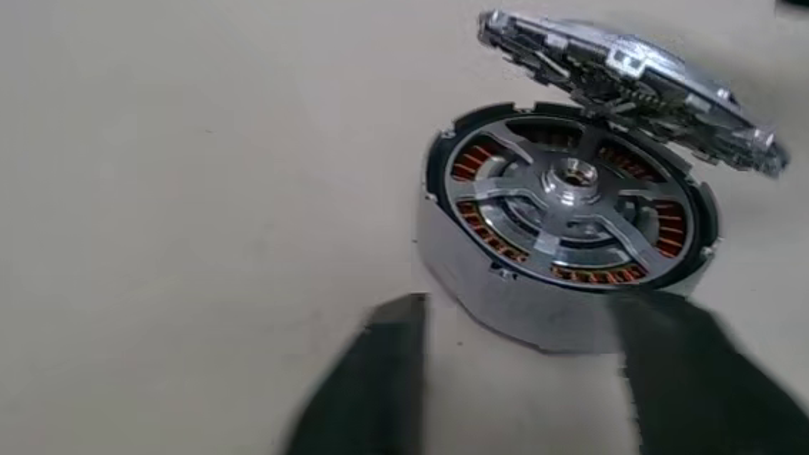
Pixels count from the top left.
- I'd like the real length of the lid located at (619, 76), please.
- Estimated 0.088 meters.
